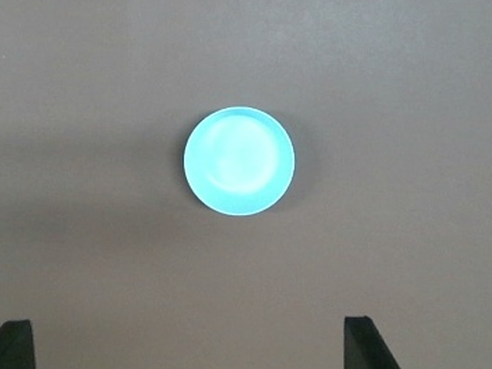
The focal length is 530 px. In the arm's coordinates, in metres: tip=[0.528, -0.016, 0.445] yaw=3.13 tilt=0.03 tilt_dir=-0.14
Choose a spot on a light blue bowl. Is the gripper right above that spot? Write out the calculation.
Light blue bowl: pixel (237, 150)
Spot straight below the gripper: (223, 144)
Gap right in the picture ≈ 0.016 m
Gap up in the picture ≈ -0.007 m
Picture right, in the arm's axes = (cos(yaw), sin(yaw)) = (cos(3.13), sin(3.13)) = (-1.000, 0.012)
Picture up, in the arm's axes = (-sin(yaw), cos(yaw)) = (-0.012, -1.000)
Move = gap right × picture right + gap up × picture up = 0.016 × (-1.000, 0.012) + (-0.007) × (-0.012, -1.000) = (-0.016, 0.007) m
Goal = tip + move = (0.528, -0.016) + (-0.016, 0.007) = (0.512, -0.009) m
Length of the move = √((-0.016)² + 0.007²) = 0.017 m
Lined up (within 0.02 m)? 0.017 < 0.02, so yes
